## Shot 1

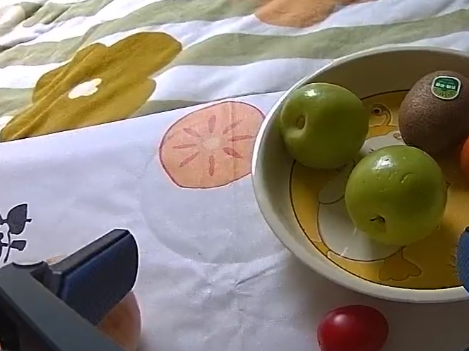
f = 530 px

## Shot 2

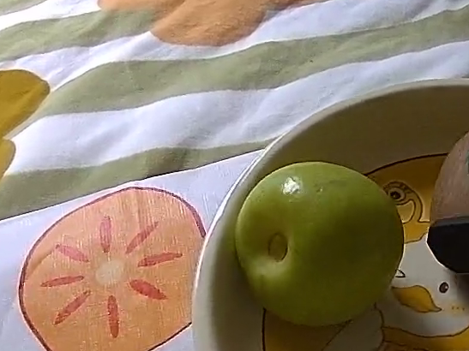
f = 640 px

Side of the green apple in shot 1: right.
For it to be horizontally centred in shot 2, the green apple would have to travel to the left.
